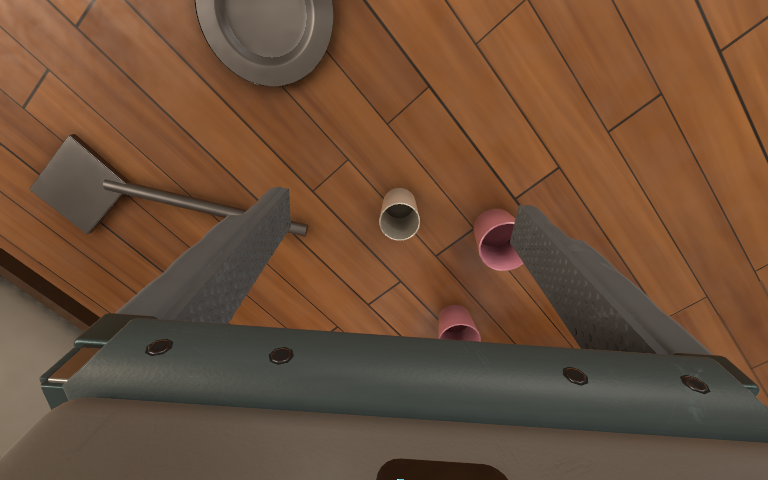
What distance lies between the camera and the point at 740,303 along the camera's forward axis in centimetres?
48.8

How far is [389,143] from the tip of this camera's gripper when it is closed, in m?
0.227

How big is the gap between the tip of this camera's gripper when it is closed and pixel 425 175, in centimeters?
23.2

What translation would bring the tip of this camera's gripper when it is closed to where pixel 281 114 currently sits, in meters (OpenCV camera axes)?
(-0.125, -0.126, 0.195)

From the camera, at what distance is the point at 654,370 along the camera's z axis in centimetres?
7.5

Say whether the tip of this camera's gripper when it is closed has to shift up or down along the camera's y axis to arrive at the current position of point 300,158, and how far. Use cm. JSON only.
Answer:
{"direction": "up", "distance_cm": 8.2}

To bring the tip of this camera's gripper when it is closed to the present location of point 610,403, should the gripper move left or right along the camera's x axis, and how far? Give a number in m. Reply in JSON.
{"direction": "right", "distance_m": 0.031}

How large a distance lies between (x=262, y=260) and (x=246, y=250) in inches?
0.81

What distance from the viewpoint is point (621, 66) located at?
373mm

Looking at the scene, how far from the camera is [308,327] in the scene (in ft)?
1.731

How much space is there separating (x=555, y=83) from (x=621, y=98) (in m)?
0.074

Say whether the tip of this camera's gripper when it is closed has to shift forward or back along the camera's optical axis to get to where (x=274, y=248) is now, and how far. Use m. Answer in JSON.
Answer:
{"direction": "back", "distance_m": 0.026}

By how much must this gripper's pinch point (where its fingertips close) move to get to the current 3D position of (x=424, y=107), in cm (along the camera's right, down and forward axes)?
(3.4, -13.1, 18.8)

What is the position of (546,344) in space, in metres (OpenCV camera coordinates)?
(0.238, 0.153, 0.528)

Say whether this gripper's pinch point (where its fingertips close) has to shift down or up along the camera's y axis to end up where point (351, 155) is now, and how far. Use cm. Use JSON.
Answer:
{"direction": "up", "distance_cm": 8.5}

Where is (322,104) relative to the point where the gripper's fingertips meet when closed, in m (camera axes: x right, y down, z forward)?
(-0.078, -0.135, 0.190)

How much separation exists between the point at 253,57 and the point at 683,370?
41.7 centimetres

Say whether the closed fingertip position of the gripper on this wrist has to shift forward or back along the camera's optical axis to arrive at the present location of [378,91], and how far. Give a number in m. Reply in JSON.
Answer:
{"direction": "forward", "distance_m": 0.182}

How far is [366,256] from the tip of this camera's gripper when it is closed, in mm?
272

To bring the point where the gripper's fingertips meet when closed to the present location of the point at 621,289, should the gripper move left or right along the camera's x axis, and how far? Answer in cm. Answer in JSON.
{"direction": "right", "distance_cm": 7.1}
